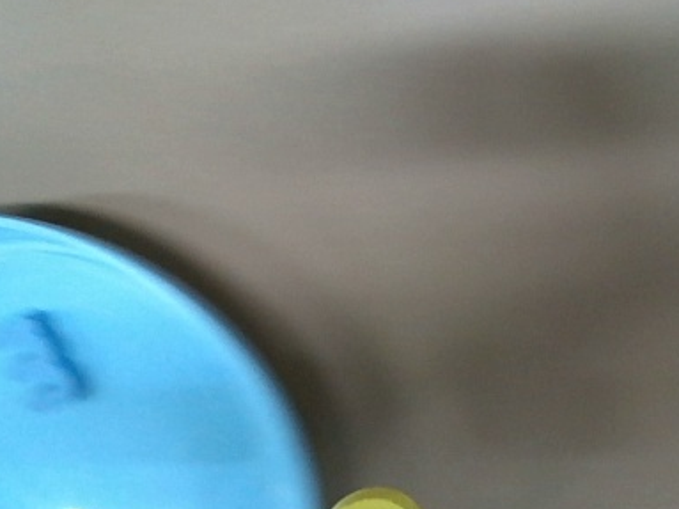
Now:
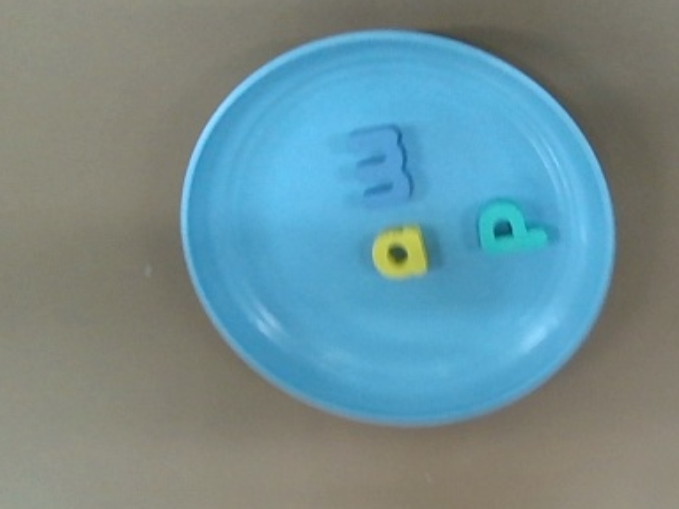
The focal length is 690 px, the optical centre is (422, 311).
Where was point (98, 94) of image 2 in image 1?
out of view
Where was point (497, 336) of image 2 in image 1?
out of view
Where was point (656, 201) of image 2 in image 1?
[376, 399]
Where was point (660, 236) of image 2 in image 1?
[393, 442]
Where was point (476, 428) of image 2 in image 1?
out of view
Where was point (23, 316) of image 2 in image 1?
out of view
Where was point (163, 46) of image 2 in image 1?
out of view
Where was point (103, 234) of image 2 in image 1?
out of view
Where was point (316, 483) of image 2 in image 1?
out of view
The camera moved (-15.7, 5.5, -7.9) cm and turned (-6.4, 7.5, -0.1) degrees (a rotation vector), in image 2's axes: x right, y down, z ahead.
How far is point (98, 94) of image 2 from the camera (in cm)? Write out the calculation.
Same point in image 1: out of view, so can't triangulate
Depth ≈ 30.9 cm
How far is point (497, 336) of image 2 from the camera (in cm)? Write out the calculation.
Same point in image 1: out of view, so can't triangulate
Depth ≈ 34.9 cm
